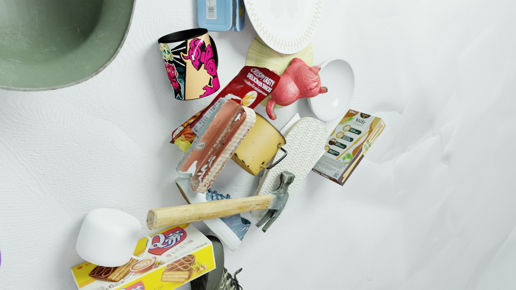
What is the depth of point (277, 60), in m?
0.754
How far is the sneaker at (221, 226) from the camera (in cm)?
75.1
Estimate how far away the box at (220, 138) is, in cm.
61.7
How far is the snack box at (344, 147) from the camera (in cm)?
91.7
